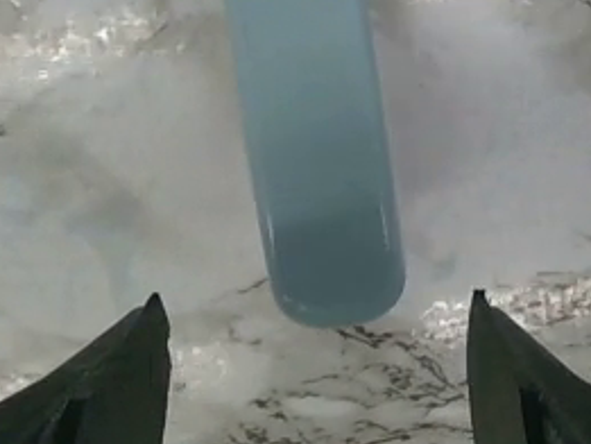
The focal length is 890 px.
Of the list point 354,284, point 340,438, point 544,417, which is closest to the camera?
point 544,417

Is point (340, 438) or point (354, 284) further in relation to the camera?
point (340, 438)

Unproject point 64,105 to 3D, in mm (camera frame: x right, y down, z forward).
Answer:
(-56, -29, 221)

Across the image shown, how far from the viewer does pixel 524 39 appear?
21.2cm

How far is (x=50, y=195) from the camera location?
0.745ft

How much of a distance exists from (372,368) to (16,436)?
5.96 inches

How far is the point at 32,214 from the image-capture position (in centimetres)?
22.8

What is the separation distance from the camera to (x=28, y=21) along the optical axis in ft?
0.71

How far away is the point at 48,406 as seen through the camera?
101 millimetres

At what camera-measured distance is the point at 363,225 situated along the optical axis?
176 mm

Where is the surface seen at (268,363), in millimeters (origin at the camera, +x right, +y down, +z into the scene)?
(-7, 37, 236)

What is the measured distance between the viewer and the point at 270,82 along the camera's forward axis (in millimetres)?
173

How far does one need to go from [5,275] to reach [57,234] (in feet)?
0.06

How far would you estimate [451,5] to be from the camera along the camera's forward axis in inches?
8.29

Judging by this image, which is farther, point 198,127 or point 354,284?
point 198,127

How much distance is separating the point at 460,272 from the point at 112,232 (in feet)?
0.29

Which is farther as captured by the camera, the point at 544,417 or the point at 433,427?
the point at 433,427

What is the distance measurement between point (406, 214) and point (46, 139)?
0.299 feet

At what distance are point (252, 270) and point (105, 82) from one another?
2.33 inches

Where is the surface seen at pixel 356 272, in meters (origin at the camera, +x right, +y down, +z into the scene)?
(0.012, 0.010, 0.178)

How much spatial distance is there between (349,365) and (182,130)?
2.96 inches

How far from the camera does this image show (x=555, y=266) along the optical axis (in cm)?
22.6

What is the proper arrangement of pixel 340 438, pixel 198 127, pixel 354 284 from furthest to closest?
pixel 340 438
pixel 198 127
pixel 354 284
